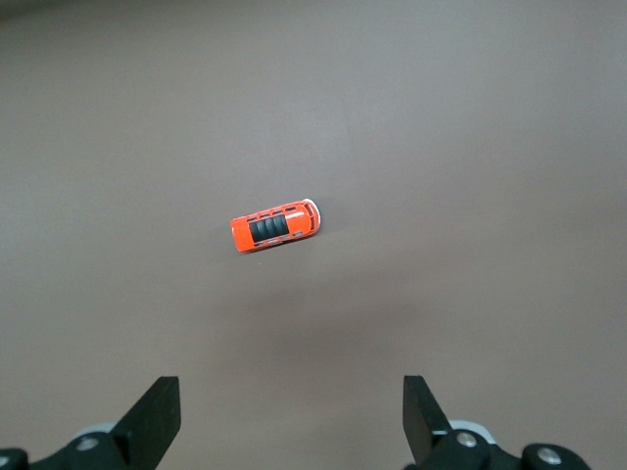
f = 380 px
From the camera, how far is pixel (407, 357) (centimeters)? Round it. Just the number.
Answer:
58
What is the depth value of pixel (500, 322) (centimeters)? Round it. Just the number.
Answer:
57
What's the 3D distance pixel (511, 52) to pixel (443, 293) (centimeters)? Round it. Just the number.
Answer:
35
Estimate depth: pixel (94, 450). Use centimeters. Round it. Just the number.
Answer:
10
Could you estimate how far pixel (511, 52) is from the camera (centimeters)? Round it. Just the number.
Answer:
52
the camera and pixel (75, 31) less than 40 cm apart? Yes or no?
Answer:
No
